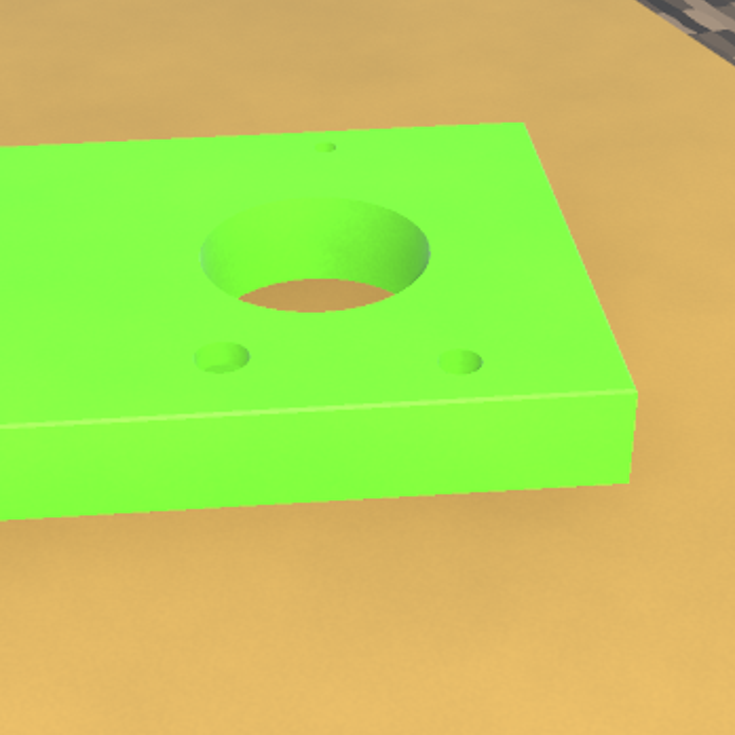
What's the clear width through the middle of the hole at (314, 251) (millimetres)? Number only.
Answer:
40
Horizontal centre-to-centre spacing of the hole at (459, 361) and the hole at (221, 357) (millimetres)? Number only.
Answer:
37
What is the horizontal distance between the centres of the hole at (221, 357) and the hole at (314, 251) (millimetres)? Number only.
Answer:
36
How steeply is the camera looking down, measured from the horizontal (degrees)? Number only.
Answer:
34
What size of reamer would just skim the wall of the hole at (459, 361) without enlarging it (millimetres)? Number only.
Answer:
7
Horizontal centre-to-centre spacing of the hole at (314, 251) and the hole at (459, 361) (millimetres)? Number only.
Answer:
42
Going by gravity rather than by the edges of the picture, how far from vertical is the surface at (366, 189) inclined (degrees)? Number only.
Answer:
90
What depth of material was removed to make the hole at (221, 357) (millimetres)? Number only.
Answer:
4
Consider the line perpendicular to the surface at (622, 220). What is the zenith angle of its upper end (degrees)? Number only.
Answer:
0
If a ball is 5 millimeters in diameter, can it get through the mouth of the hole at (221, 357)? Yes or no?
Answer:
Yes.
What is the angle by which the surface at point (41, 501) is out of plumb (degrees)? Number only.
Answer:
0
